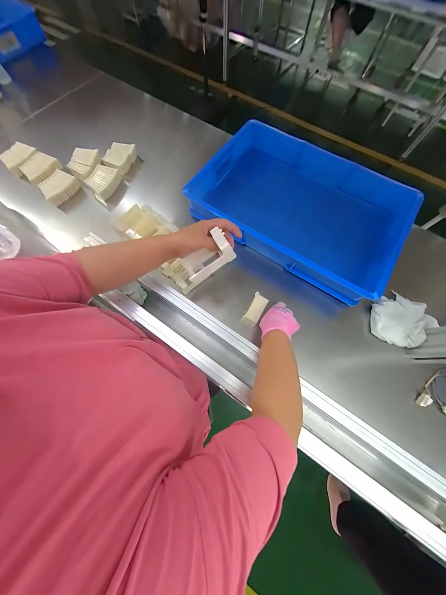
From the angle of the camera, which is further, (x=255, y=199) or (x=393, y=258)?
(x=255, y=199)

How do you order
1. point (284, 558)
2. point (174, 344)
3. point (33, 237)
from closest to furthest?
point (174, 344) < point (33, 237) < point (284, 558)

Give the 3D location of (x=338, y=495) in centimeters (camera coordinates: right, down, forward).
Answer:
(58.8, 101.1, 100.6)

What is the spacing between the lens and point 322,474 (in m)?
1.02

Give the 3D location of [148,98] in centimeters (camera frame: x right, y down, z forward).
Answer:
(-34.7, -92.4, 91.3)

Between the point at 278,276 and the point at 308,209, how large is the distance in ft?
1.18

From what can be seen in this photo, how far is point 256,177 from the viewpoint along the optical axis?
74.6cm

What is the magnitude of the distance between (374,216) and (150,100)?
1.08 meters

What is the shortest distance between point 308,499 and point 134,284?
1.40 metres

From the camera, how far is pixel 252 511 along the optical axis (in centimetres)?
16.7

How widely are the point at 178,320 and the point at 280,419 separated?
356mm

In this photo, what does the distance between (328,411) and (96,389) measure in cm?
51.5

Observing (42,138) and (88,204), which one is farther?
(42,138)

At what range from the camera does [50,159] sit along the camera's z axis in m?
0.68

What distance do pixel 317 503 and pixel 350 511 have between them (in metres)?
0.15

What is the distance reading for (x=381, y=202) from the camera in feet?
2.15

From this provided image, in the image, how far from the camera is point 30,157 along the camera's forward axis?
26.34 inches

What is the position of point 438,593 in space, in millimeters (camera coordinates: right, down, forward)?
(656, 899, 599)

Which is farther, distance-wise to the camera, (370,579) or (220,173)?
(370,579)

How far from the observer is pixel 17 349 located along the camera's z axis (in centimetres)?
18.4

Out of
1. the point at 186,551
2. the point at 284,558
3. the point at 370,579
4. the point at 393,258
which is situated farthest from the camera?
the point at 284,558

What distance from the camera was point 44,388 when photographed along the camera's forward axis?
0.588 feet

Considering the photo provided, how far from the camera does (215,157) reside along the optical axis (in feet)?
2.07
